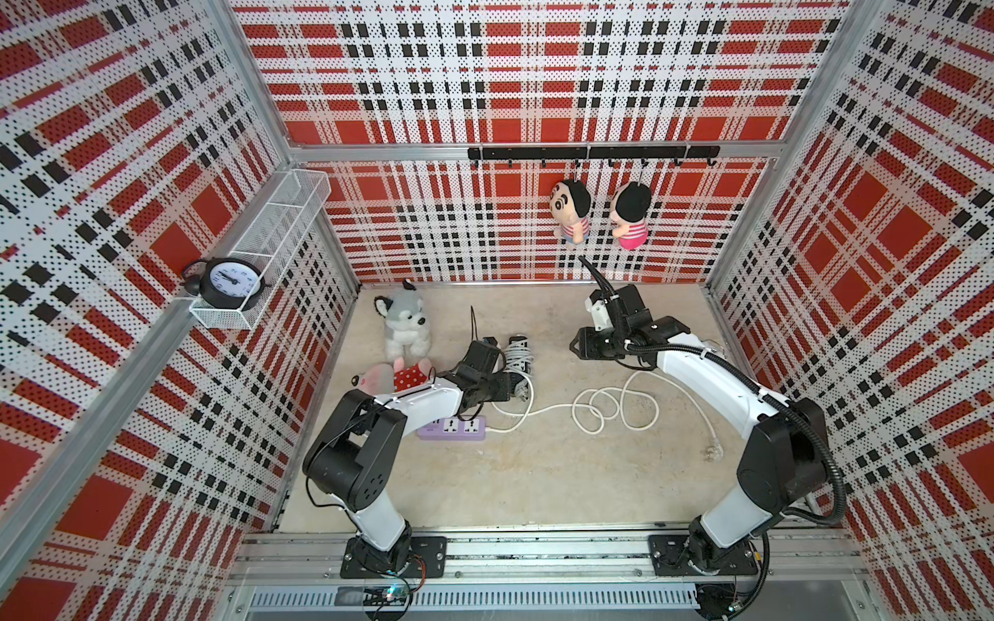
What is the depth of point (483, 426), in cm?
90.6
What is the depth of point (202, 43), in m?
0.690
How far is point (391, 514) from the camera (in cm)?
61.1
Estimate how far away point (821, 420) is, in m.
0.460
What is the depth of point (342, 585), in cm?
72.2
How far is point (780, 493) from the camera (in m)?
0.448
